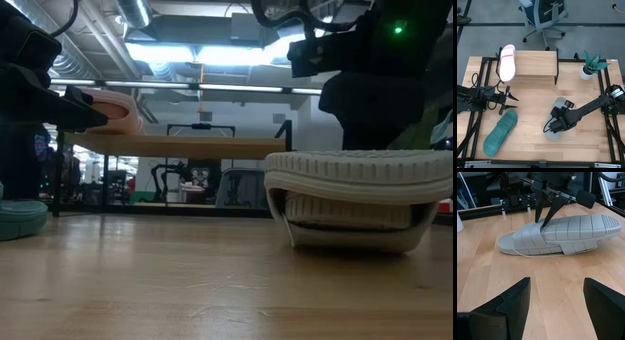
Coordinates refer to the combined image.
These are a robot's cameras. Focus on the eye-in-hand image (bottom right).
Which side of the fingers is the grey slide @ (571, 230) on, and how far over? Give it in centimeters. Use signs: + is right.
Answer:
4.6
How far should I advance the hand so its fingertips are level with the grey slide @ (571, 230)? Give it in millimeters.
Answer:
224
